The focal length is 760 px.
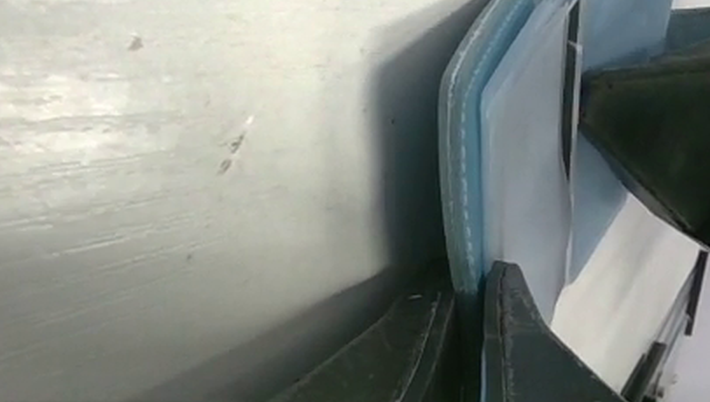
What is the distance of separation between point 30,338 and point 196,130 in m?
0.026

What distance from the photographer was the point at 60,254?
77 mm

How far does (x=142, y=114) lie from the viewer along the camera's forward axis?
0.081 metres

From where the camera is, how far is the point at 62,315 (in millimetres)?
79

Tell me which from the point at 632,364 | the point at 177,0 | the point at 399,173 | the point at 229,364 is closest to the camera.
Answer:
the point at 177,0

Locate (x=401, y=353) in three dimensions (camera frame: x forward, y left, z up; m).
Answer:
(0.096, -0.006, -0.019)

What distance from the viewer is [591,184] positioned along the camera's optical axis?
0.214m

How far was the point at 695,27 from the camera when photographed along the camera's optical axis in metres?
0.242

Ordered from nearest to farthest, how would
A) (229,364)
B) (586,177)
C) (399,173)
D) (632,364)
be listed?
1. (229,364)
2. (399,173)
3. (586,177)
4. (632,364)

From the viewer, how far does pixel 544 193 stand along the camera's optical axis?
0.168 metres

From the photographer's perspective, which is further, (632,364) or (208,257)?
(632,364)

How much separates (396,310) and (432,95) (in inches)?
1.61

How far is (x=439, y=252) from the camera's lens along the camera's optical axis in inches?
6.00

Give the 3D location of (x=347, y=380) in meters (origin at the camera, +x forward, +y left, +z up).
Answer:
(0.088, 0.001, -0.020)

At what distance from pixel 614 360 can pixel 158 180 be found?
356 millimetres

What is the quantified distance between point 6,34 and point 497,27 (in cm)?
8.6

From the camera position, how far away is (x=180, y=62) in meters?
0.083

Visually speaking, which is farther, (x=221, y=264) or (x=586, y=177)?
(x=586, y=177)

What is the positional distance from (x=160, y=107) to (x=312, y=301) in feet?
0.145

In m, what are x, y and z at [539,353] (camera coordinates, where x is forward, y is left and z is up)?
(0.093, -0.023, -0.019)

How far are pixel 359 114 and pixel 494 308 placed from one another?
0.035m

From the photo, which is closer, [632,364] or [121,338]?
[121,338]

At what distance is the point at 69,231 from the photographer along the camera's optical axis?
77 mm
